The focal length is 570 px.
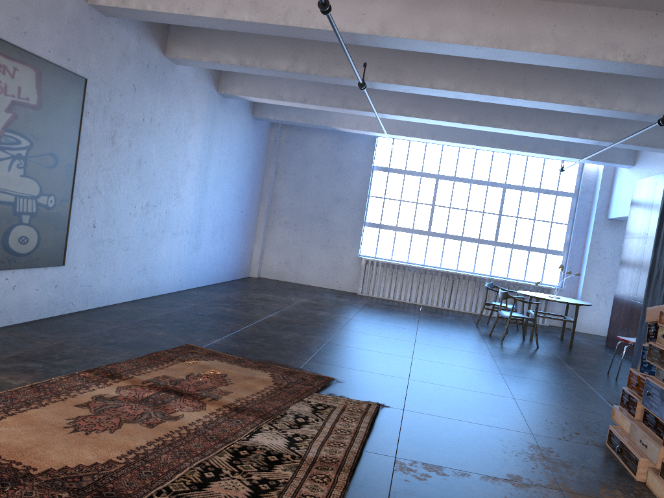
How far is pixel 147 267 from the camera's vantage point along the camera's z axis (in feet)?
27.9

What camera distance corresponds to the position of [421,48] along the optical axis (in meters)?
6.03

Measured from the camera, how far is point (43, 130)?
5853 millimetres

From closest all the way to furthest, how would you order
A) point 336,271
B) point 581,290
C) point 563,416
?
1. point 563,416
2. point 581,290
3. point 336,271

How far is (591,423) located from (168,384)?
3887mm

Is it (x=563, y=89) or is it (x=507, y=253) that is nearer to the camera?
(x=563, y=89)

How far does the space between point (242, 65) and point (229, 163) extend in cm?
339

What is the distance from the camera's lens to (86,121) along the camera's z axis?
6.54 metres

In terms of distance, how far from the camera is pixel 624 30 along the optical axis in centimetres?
553

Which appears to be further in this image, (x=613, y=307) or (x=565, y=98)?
(x=613, y=307)

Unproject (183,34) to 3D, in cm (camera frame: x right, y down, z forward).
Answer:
(-241, -317, 799)

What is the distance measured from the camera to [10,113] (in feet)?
17.6

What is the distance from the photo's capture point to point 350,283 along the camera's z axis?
44.1ft

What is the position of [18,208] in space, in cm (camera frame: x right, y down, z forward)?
(-334, -52, 567)

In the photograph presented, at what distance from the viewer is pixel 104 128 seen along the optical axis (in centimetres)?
690

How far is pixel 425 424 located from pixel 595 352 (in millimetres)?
6315

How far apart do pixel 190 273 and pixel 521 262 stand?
23.9ft

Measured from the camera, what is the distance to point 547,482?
3.86m

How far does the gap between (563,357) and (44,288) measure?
7.20 meters

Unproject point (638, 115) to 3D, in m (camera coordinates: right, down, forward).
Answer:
(3.60, -1.87, 7.34)

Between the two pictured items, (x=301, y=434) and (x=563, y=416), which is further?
(x=563, y=416)

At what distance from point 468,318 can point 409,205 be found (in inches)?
121

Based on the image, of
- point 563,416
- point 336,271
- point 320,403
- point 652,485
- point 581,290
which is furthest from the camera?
point 336,271
